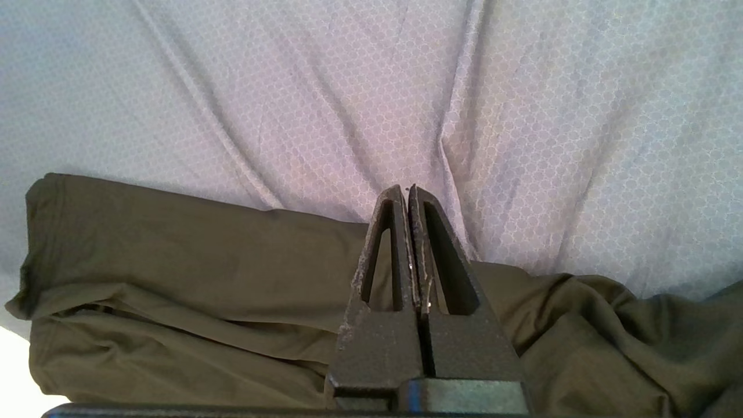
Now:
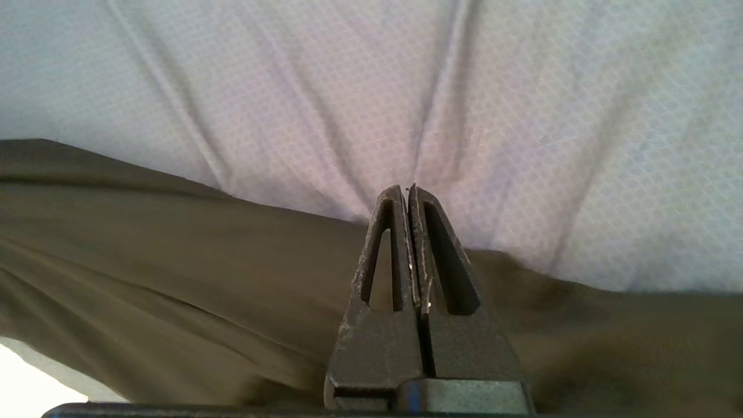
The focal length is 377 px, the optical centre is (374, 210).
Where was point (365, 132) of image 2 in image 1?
[381, 132]
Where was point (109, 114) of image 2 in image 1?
[136, 112]
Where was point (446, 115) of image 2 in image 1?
[458, 118]
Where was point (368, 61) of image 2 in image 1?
[384, 67]
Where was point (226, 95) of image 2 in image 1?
[249, 96]
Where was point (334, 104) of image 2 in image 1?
[352, 106]
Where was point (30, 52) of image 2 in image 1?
[62, 53]
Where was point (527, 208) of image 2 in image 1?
[534, 205]
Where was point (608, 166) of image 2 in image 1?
[609, 167]
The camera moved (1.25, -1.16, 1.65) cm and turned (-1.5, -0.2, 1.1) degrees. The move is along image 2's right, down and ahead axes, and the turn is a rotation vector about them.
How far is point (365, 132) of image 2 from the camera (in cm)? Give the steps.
In image 1: (381, 132)
Lens distortion: small
With the camera's turn undone = (381, 132) rotated by (1.5, 0.2, -1.1) degrees = (381, 122)
Disparity in x = 381 - 365 = 16 px
Pixels from centre = 381 - 374 = 7 px
Depth = (focal length * move right - pixels from centre * move ahead) / disparity = (377 * 1.25 - 7 * 1.65) / 16 = (471.25 - 11.55) / 16 = 459.7 / 16 = 28.7 cm
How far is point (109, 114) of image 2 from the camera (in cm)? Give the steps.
In image 1: (136, 112)
Lens distortion: small
With the camera's turn undone = (136, 112) rotated by (1.5, 0.2, -1.1) degrees = (134, 106)
Disparity in x = 134 - 109 = 25 px
Pixels from centre = 134 - 374 = -240 px
Depth = (focal length * move right - pixels from centre * move ahead) / disparity = (377 * 1.25 - (-240) * 1.65) / 25 = (471.25 - (-396)) / 25 = 867.25 / 25 = 34.7 cm
